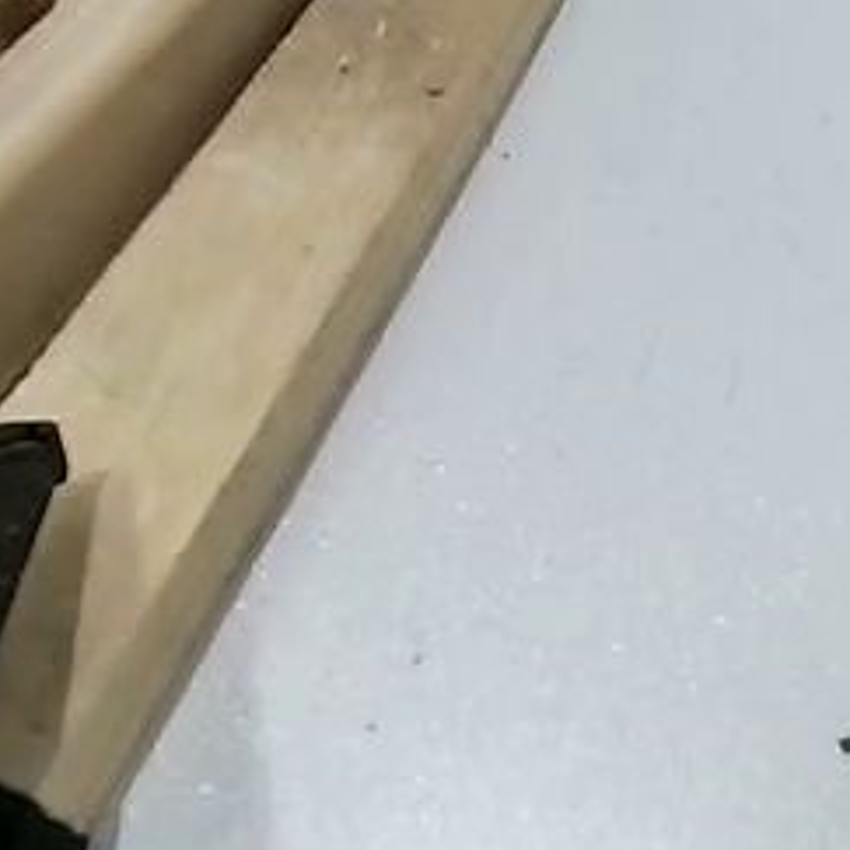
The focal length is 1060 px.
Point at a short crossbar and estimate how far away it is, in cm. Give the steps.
Location: (288, 299)
Edges: (111, 266), (343, 395)
Size in pixels = √((343 − 111)² + (395 − 266)²) = 265 px
Real size ≈ 2.8 cm
Depth = focal length × real size / size in pixels = 1060 × 2.8 / 265 = 11.2 cm
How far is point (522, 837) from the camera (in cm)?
9.2
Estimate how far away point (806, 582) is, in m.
0.103
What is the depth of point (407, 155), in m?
0.121
